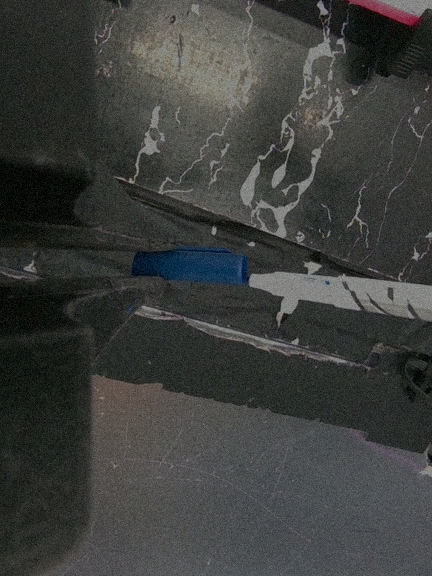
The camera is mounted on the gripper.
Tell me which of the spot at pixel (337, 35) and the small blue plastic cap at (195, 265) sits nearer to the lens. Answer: The nearer one is the small blue plastic cap at (195, 265).
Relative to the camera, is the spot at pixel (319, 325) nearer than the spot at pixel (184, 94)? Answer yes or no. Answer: no
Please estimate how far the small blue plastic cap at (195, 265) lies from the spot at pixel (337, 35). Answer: Close to 173 millimeters.
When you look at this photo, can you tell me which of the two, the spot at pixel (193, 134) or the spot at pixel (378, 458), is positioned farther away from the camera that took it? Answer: It's the spot at pixel (378, 458).
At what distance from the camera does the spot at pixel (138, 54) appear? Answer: Its depth is about 198 millimeters.
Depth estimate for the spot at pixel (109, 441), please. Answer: That's 281 millimeters.
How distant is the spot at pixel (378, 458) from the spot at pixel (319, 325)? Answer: approx 148 millimeters
